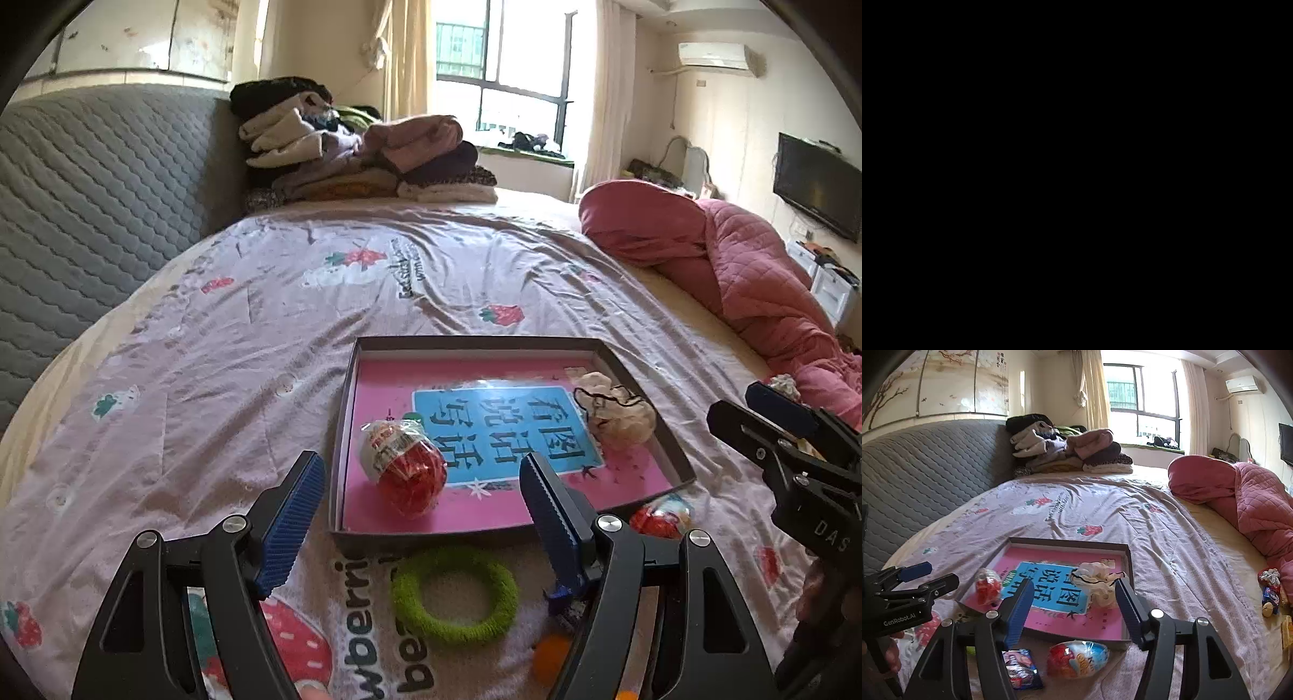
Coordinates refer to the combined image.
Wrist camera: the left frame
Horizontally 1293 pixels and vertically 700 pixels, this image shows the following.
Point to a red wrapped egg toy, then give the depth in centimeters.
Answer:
(404,465), 20.9 centimeters

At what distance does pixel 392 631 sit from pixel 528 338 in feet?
1.072

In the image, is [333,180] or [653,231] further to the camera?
[333,180]

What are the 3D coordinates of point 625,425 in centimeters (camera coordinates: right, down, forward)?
(17.1, 4.8, 24.6)

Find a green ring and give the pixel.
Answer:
[456,595]

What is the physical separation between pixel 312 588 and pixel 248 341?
1.013 ft

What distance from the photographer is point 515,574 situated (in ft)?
0.624

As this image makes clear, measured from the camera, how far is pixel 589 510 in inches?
3.08

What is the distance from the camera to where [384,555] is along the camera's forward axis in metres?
0.199

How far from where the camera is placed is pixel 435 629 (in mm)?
145

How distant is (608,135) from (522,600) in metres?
3.275

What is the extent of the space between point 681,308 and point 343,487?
744mm

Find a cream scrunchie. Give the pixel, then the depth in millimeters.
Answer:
(618, 412), 244 millimeters

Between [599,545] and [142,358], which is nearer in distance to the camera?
[599,545]

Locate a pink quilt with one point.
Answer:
(755, 268)

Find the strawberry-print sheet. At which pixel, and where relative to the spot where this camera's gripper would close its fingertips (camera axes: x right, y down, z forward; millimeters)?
(268, 334), offset (-200, -79, 260)

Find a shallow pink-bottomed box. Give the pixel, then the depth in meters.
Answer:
[345, 408], 0.282 meters

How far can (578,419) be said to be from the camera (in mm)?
309

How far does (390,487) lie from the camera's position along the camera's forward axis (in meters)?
0.208

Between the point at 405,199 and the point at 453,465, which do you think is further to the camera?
the point at 405,199

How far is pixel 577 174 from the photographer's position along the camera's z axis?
2.374m

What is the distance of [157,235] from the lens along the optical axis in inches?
23.44

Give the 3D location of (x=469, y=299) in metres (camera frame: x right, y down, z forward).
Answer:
(0.066, -0.106, 0.496)
